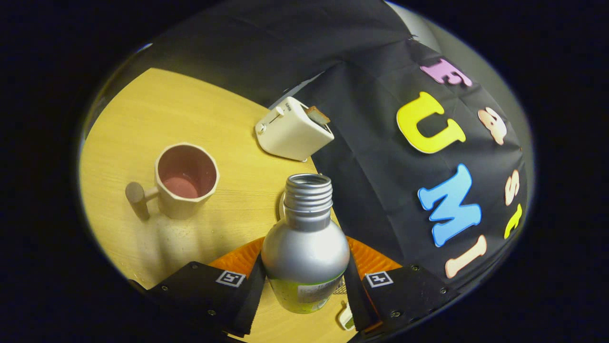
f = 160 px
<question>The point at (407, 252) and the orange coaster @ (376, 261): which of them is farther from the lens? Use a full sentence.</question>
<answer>Of the point at (407, 252) and the orange coaster @ (376, 261), the camera is farther from the point at (407, 252).</answer>
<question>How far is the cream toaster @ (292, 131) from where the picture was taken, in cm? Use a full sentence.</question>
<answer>In camera coordinates, the cream toaster @ (292, 131) has a depth of 38.3 centimeters.</answer>
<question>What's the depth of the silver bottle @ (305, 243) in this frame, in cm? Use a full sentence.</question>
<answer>The z-distance from the camera to the silver bottle @ (305, 243) is 8.8 centimeters.</answer>
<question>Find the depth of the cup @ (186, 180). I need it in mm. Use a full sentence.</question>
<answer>The cup @ (186, 180) sits 196 millimeters from the camera.</answer>
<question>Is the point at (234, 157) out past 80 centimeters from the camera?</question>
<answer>No.</answer>
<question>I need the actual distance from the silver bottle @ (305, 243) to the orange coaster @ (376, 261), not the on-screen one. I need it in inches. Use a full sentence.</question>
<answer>The 3D distance between the silver bottle @ (305, 243) and the orange coaster @ (376, 261) comes to 2.2 inches.</answer>
